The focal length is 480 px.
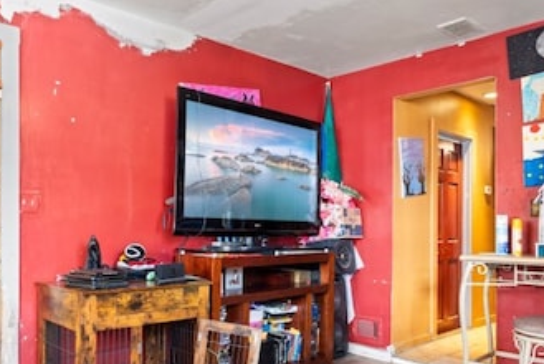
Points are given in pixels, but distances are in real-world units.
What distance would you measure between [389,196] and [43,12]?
2.80 meters

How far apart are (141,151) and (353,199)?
1.88 m

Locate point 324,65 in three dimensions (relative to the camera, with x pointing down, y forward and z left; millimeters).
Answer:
(-969, 4141, -438)

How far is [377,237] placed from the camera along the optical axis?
4.03 meters

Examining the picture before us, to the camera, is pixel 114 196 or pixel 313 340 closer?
pixel 114 196

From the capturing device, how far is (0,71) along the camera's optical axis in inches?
98.2

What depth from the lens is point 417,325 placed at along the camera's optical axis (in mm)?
4119

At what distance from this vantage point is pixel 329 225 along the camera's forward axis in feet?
13.1

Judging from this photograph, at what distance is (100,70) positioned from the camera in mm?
2899

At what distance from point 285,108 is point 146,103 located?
132 cm

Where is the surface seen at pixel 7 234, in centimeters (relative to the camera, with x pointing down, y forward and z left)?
(28, 245, 139)

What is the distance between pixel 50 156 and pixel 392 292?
275cm

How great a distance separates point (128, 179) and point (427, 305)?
2.87 meters

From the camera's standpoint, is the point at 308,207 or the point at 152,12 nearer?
the point at 152,12

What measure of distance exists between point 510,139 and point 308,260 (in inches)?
62.9

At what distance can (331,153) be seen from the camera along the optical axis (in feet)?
13.8

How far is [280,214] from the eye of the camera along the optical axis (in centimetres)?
358

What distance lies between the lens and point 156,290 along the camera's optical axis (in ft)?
7.84

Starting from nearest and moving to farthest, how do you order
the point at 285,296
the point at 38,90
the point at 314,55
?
the point at 38,90
the point at 285,296
the point at 314,55

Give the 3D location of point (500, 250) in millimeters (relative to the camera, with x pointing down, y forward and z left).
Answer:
(455, 3154, -1482)

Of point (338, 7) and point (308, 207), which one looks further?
point (308, 207)

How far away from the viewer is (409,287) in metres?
4.06

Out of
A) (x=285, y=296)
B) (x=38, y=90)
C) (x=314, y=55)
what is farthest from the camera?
(x=314, y=55)
